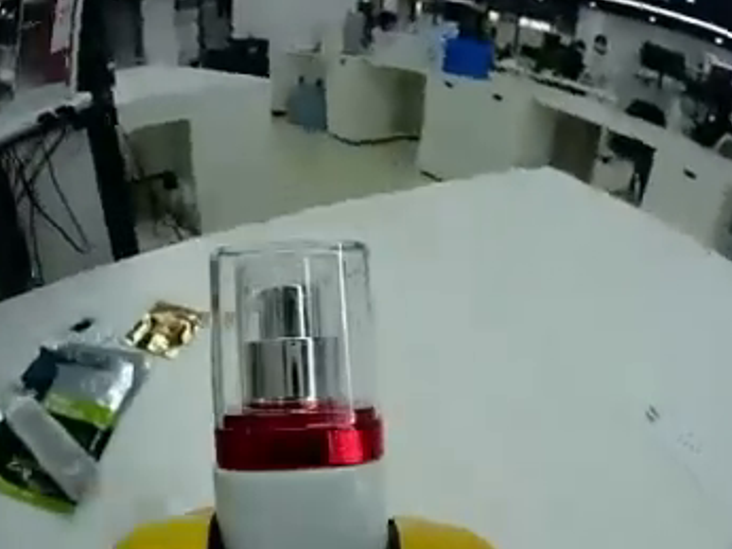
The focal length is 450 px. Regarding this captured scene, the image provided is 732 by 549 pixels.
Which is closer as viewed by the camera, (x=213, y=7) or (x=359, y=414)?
(x=359, y=414)

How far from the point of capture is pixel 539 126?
244.3 cm

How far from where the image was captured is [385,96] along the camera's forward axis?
3.506 m

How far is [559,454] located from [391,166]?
3.084m

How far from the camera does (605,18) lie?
4.086m

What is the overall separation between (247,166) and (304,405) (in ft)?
6.818

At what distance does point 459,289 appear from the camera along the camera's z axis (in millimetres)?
463

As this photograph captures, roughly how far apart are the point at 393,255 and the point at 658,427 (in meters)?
0.334

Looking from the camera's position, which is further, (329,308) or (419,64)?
(419,64)

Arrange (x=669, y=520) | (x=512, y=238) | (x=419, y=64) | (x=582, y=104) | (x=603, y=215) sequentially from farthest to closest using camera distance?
(x=419, y=64) → (x=582, y=104) → (x=603, y=215) → (x=512, y=238) → (x=669, y=520)

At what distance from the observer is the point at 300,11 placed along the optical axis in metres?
3.998

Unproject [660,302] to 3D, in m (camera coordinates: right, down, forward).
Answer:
(0.378, 0.024, 0.483)

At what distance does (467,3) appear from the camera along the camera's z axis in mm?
4690

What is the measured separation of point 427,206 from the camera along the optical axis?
0.649 metres

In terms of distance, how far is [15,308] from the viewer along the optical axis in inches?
14.75

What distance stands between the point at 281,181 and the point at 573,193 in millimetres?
2281

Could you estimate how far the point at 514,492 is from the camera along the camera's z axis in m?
0.256

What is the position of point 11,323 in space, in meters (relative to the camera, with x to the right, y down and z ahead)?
(-0.360, 0.041, 0.354)

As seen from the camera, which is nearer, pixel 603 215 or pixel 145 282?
pixel 145 282

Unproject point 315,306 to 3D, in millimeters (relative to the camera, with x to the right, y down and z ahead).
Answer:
(-11, 7, 98)

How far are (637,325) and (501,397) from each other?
228 millimetres

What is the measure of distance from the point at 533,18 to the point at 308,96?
297.9 cm

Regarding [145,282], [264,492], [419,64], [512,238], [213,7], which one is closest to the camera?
[264,492]
